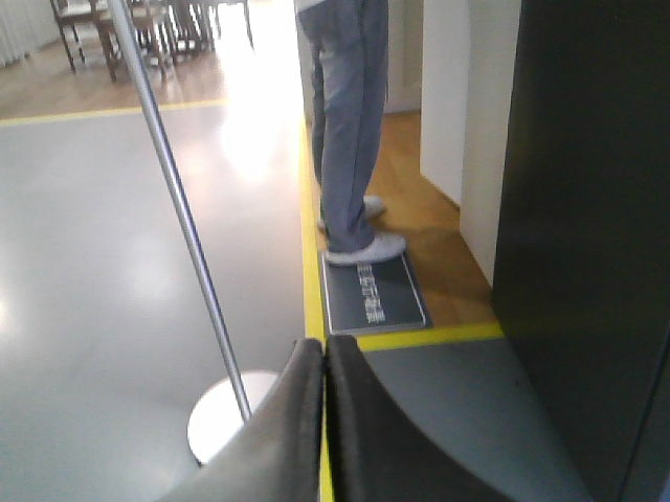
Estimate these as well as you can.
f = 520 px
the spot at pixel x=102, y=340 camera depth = 152.7 cm
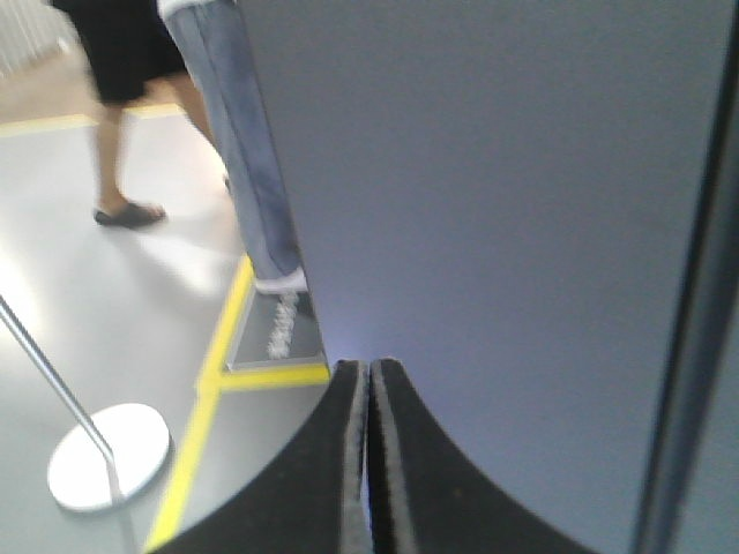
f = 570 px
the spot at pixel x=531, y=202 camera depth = 52.4 cm
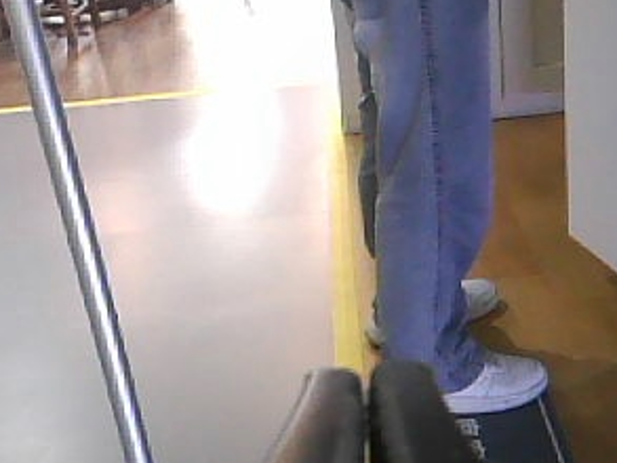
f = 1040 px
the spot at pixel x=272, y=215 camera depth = 255.8 cm
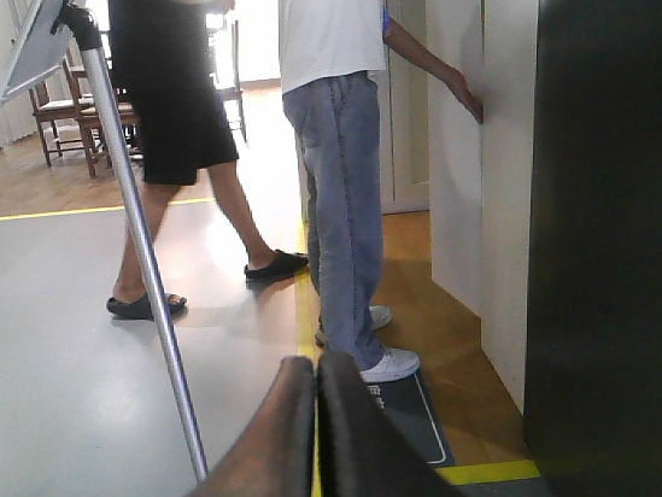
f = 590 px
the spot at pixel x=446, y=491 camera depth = 6.9 cm
